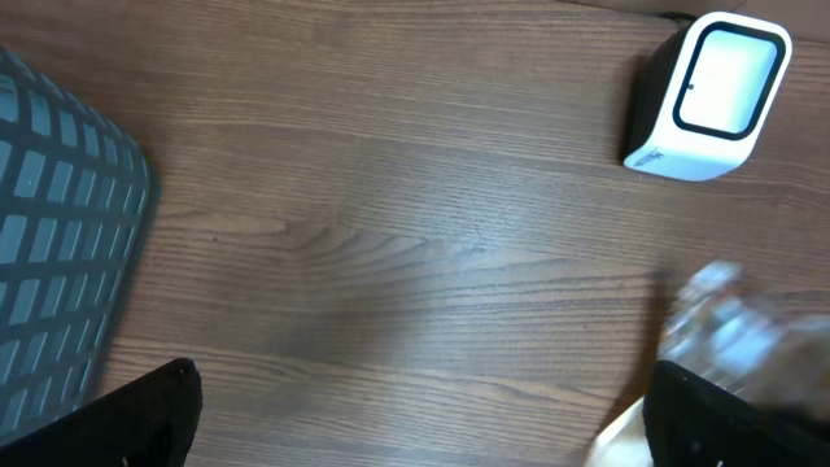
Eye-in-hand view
Q: how far left or right do the fingers have to go to be in line with the grey plastic basket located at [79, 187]
Measure in centimeters.
A: left: 21.9 cm
